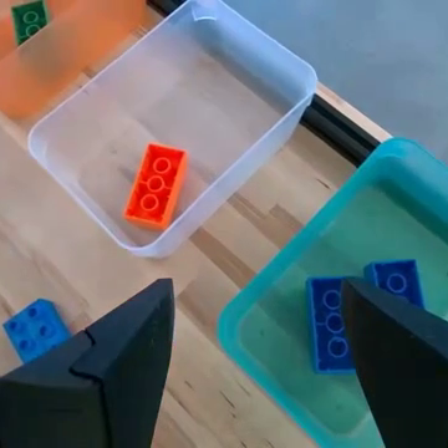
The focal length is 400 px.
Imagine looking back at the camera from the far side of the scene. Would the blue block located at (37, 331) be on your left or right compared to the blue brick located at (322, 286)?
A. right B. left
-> A.
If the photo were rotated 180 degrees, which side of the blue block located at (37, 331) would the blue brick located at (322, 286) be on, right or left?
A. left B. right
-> A.
